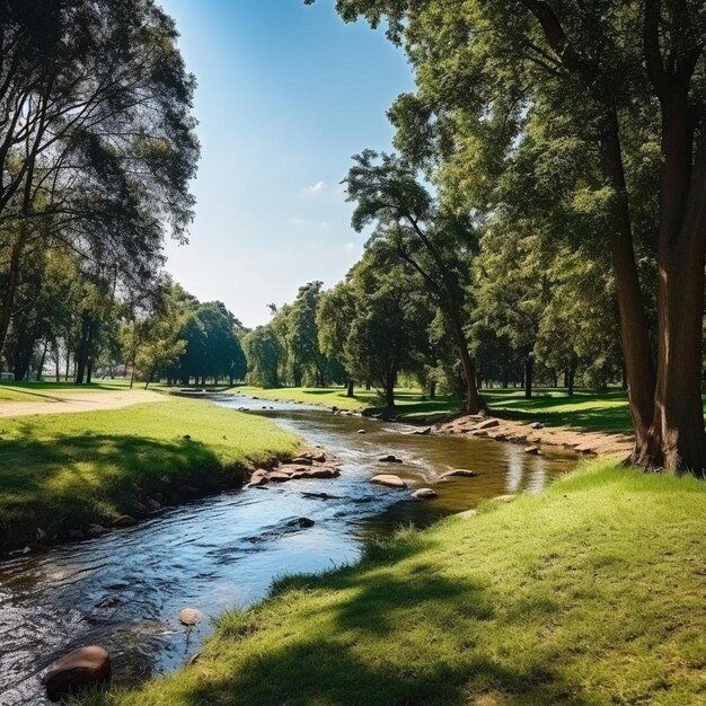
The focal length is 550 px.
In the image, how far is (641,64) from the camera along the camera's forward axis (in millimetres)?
10273

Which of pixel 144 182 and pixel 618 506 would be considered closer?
pixel 618 506

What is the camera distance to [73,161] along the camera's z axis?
20.0 metres

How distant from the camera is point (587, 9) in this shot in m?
10.1

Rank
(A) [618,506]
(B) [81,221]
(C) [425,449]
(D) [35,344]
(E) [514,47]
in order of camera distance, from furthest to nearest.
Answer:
1. (D) [35,344]
2. (C) [425,449]
3. (B) [81,221]
4. (E) [514,47]
5. (A) [618,506]

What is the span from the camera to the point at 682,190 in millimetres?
9820

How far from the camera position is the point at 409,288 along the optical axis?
47719 mm

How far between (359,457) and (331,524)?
10.4m

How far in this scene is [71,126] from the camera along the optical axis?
19797 mm

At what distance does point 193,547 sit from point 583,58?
1171cm

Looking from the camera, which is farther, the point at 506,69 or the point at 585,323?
the point at 585,323

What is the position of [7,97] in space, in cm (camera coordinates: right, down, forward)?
(-1248, -922, 1975)

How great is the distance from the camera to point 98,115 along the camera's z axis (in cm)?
1986

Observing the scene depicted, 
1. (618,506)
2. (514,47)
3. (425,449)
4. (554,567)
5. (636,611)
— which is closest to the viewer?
(636,611)

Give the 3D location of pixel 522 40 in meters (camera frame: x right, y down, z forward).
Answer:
(3.46, -6.38, 11.16)

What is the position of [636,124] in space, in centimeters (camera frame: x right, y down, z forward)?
(662, -533, 1276)

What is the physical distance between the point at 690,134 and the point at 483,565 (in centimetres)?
870

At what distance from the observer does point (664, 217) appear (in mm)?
9836

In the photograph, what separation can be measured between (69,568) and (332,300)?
156 ft

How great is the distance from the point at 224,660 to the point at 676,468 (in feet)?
26.0

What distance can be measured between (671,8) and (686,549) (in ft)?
29.1

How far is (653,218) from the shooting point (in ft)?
51.4

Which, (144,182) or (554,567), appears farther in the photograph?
(144,182)
